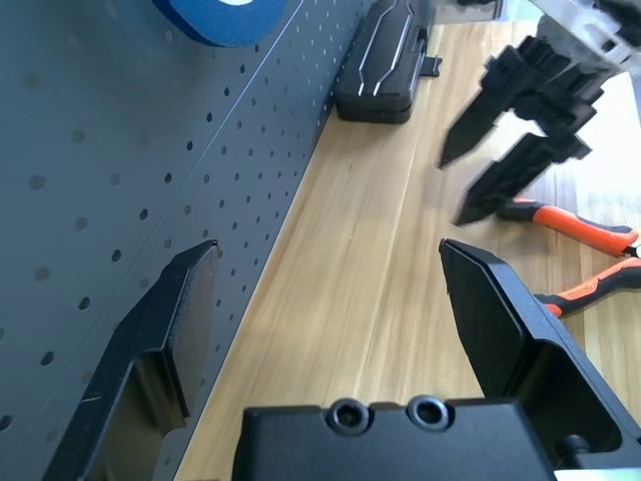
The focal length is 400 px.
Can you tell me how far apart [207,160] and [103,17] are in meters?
0.091

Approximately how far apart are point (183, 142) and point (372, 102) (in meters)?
0.250

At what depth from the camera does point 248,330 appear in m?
0.304

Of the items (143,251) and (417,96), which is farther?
(417,96)

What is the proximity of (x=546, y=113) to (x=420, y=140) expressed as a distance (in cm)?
16.3

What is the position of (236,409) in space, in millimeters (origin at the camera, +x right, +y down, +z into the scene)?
(-55, 115, 271)

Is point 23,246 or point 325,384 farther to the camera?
point 325,384

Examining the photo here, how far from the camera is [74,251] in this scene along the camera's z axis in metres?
0.156

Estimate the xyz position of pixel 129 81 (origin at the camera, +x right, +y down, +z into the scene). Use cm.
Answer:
(-8.1, -7.1, 16.9)

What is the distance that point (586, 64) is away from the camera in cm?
21.8

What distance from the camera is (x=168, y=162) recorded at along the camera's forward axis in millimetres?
200

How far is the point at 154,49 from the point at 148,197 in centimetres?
6.9

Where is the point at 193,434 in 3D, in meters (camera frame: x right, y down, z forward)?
(-0.084, 0.129, 0.265)

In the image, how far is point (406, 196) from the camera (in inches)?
14.15

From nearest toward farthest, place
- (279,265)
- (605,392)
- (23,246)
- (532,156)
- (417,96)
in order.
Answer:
(605,392)
(23,246)
(532,156)
(279,265)
(417,96)

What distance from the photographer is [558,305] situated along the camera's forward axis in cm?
27.1

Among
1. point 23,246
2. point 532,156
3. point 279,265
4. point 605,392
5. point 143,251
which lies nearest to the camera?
point 605,392

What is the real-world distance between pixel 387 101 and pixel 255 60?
174 millimetres

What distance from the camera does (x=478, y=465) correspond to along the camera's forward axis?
2.10 inches

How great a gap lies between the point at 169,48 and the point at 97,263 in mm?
108

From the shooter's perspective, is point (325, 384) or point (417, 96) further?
point (417, 96)

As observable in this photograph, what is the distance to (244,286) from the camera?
1.003 ft

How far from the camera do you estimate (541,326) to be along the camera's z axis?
0.083 metres
